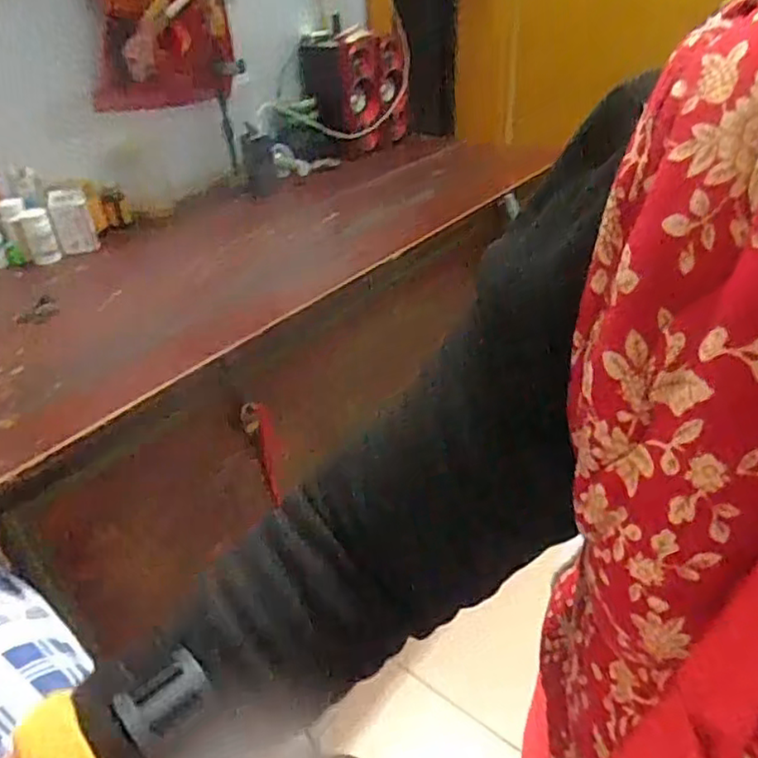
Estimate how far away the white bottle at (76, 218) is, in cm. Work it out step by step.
Endpoints: (61, 189), (83, 253)
Physical size ≈ 12.6 cm
Size in pixels = √((83 - 61)² + (253 - 189)²) = 68 px
Focal length ≈ 650 px
Distance from the camera = focal length · physical size / size in pixels = 650 · 12.6 / 68 = 120.4 cm
